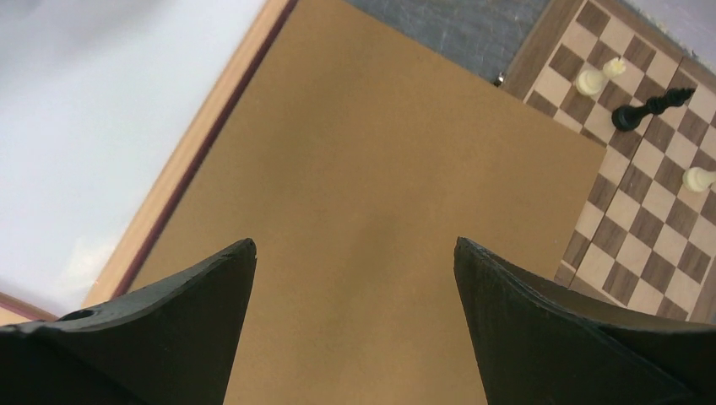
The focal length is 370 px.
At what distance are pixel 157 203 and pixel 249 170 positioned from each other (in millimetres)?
72

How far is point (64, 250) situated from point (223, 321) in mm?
240

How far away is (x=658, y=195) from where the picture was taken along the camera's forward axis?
1.138ft

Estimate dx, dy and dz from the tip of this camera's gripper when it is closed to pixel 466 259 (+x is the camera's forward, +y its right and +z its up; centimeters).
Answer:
(-1.7, 4.1, -0.3)

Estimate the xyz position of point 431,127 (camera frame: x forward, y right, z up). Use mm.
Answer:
(313, 65, 65)

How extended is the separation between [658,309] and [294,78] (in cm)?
38.5

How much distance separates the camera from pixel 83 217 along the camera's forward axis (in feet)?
0.91

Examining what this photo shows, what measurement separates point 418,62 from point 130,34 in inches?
9.65

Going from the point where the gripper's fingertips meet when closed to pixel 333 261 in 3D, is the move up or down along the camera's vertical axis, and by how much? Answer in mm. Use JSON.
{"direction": "down", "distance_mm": 29}

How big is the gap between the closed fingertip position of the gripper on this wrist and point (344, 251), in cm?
14.8

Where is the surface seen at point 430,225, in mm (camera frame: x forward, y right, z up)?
(307, 62, -18)

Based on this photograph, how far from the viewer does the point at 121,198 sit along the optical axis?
28.4 cm

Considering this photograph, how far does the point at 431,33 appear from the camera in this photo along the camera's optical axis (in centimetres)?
35.7

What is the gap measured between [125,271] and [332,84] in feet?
0.71

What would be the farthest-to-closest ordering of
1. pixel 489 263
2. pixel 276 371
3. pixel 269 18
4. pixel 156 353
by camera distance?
pixel 269 18 → pixel 276 371 → pixel 489 263 → pixel 156 353

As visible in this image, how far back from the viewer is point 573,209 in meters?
0.32

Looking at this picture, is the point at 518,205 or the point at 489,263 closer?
the point at 489,263

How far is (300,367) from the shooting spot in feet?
0.95

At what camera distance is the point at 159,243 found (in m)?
0.28

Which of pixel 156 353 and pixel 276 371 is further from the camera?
pixel 276 371

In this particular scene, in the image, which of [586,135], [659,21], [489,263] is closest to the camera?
[489,263]

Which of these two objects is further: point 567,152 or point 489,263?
point 567,152

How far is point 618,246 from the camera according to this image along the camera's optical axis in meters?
0.33

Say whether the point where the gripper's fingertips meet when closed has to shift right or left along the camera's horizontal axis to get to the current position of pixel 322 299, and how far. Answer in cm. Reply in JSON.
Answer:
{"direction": "left", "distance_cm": 2.5}

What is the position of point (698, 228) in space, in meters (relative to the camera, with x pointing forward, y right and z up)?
(0.350, 0.332, -0.024)

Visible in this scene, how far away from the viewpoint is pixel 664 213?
0.35m

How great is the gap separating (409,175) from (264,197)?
4.76 inches
